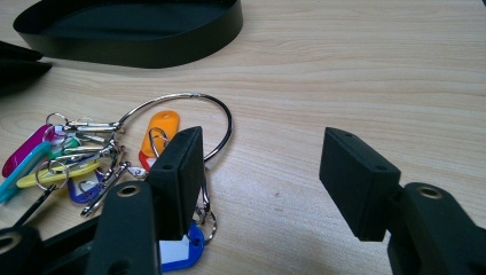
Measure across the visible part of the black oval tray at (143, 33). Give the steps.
Physical span ≈ 24.1 cm
Edge pixels: (21, 34), (236, 34)
Apparent span = 236 − 21 = 215 px
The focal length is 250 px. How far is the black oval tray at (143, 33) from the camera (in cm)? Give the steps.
Distance from the camera = focal length × physical span / apparent span = 250 × 24.1 / 215 = 28.0 cm
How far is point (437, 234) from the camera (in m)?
0.053
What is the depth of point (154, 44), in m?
0.222
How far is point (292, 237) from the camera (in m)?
0.124
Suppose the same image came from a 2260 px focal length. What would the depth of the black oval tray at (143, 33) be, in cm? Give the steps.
Distance from the camera = focal length × physical span / apparent span = 2260 × 24.1 / 215 = 253.3 cm
